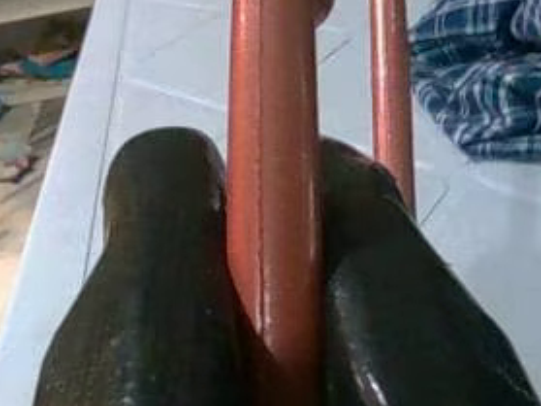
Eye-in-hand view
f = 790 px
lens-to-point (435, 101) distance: 34.3 cm
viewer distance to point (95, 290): 6.7 cm
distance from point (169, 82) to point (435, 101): 16.4 cm
